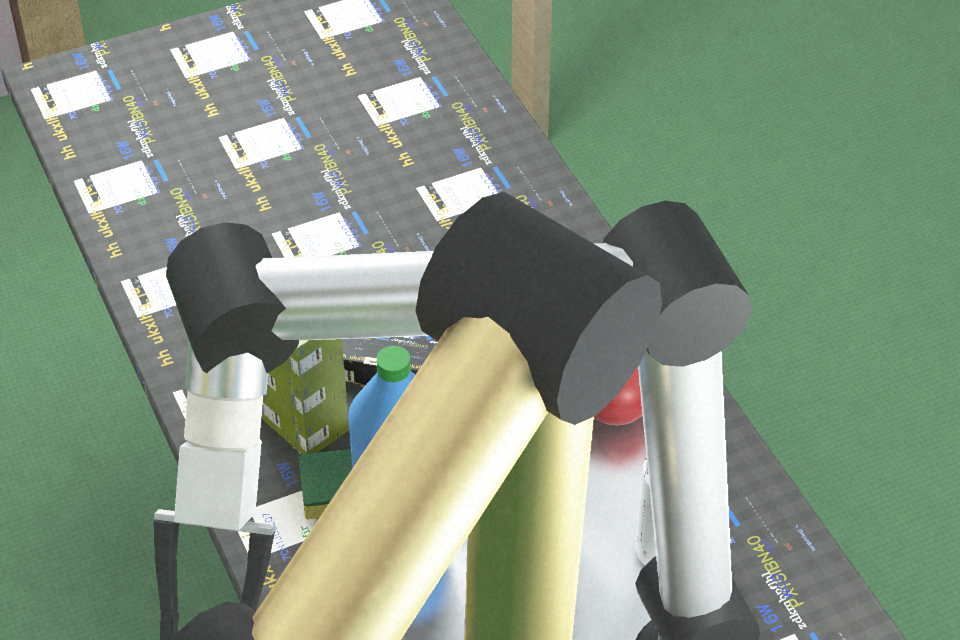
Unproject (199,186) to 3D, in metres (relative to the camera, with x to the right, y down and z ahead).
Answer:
(-0.335, -0.159, 2.396)

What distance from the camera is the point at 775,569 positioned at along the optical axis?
2.02m

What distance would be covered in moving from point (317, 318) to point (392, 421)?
31.7 centimetres

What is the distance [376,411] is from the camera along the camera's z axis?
1.81 m

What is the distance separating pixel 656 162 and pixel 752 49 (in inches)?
14.61

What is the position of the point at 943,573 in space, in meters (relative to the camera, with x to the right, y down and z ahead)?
(0.688, 0.376, 2.978)

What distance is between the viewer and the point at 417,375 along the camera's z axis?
1243 mm

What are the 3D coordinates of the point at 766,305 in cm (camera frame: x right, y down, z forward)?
(47.8, -2.4, 334.7)

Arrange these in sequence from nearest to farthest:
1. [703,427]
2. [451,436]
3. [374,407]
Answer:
1. [451,436]
2. [703,427]
3. [374,407]

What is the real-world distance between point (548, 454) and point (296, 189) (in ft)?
3.73

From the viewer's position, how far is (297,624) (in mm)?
1169

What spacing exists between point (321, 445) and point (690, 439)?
2.037 feet

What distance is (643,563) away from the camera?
201.1cm

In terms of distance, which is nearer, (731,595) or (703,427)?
(703,427)

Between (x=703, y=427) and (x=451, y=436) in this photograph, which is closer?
(x=451, y=436)

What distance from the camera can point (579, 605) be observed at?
1.99m

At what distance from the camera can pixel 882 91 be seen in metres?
3.71

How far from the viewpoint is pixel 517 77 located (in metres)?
3.56

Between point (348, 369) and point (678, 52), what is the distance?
1791 millimetres

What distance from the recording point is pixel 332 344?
6.645 ft

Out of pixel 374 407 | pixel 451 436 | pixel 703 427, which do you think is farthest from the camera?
pixel 374 407

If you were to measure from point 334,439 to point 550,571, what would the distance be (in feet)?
2.46

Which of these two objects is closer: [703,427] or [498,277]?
[498,277]
